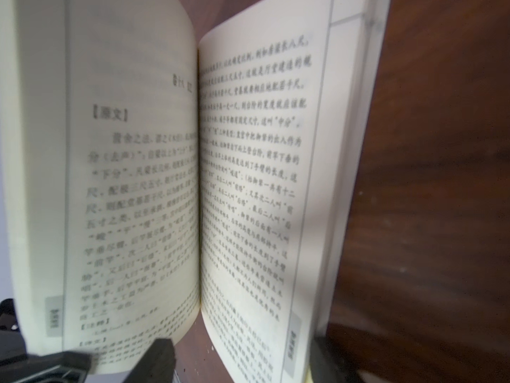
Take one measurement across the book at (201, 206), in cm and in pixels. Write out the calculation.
True size ≈ 12.4 cm
Opposite edges: (5, 206), (349, 206)
Size in the image = 349 - 5 = 344 px
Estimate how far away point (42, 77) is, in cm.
7.8
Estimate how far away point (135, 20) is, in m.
0.093
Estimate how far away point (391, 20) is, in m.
0.061
